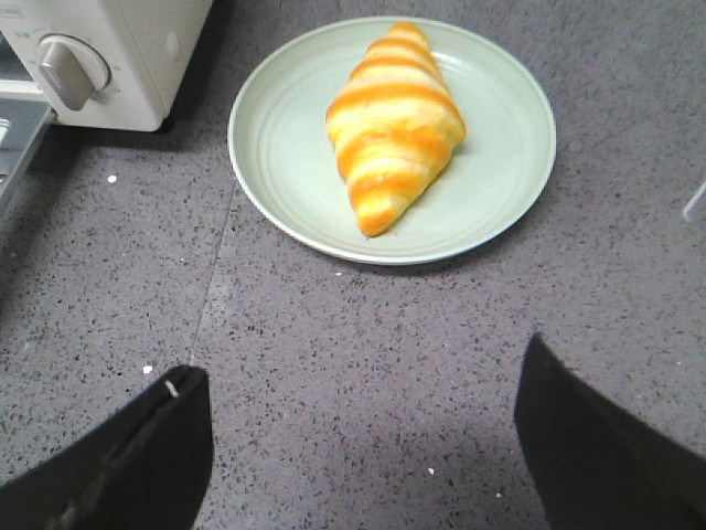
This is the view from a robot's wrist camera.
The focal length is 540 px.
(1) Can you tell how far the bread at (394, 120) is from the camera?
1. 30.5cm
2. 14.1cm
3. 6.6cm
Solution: 1
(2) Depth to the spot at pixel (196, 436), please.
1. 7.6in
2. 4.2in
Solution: 2
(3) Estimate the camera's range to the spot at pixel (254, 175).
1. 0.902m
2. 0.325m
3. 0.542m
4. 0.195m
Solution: 2
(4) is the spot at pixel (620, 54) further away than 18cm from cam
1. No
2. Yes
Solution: 2
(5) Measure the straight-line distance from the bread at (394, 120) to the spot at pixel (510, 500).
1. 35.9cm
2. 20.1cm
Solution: 2
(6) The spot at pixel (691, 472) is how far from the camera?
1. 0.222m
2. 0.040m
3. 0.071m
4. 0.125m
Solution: 3
